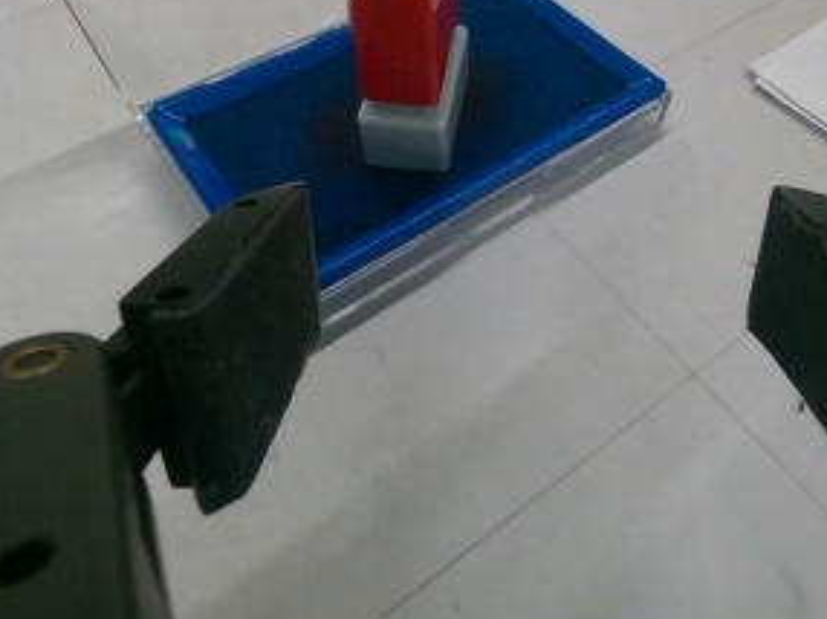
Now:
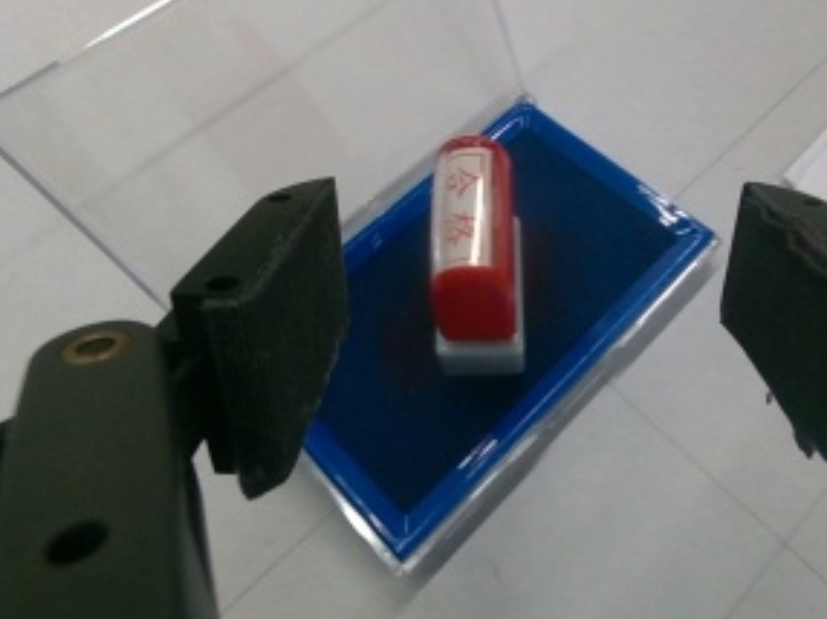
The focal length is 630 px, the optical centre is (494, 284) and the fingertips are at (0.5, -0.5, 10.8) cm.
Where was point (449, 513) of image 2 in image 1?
[334, 283]
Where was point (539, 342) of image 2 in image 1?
[468, 149]
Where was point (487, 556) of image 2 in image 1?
[374, 344]
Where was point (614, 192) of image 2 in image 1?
[574, 43]
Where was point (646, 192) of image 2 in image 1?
[606, 47]
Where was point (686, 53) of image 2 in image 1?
out of view
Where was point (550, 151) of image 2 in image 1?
[518, 6]
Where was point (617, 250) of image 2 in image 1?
[567, 87]
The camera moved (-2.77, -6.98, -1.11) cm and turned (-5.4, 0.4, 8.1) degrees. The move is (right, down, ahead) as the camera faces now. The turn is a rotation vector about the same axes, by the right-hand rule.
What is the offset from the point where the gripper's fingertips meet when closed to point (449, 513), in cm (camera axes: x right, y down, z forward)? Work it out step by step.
Match in image 1: (334, 283)
Lens distortion: small
Without the rotation = (334, 283) rotated by (5.4, -0.4, -8.1) degrees = (326, 247)
Parallax in y = 247 - 513 = -266 px
Pixels from centre = 247 - 284 = -37 px
Depth = (focal length × move down - pixels from centre × move ahead) / parallax = (630 × (-6.98) - (-37) × (-1.11)) / (-266) = (-4397.4 - 41.07) / (-266) = -4438.47 / (-266) = 16.7 cm
Right of the camera = (x - centre x) × depth / focal length = (449 - 494) × 16.7 / 630 = -1.2 cm
Down from the camera = (y - centre y) × depth / focal length = (513 - 284) × 16.7 / 630 = 6.1 cm
From the fingertips = (right, down, depth) - fingertips = (-1.2, 6.1, 16.7) - (0.5, -0.5, 10.8) = (-1.7, 6.6, 5.9) cm
If I closed now, would that point be between the fingertips? no
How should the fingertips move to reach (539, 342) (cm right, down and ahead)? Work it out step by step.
Match in image 1: (468, 149)
Lens distortion: small
Without the rotation = (468, 149) rotated by (5.4, -0.4, -8.1) degrees = (439, 91)
Parallax in y = 91 - 342 = -251 px
Pixels from centre = 91 - 284 = -193 px
Depth = (focal length × move down - pixels from centre × move ahead) / parallax = (630 × (-6.98) - (-193) × (-1.11)) / (-251) = (-4397.4 - 214.23) / (-251) = -4611.63 / (-251) = 18.4 cm
Right of the camera = (x - centre x) × depth / focal length = (539 - 494) × 18.4 / 630 = 1.3 cm
Down from the camera = (y - centre y) × depth / focal length = (342 - 284) × 18.4 / 630 = 1.7 cm
From the fingertips = (right, down, depth) - fingertips = (1.3, 1.7, 18.4) - (0.5, -0.5, 10.8) = (0.8, 2.2, 7.6) cm
If I closed now, would that point be between the fingertips? no
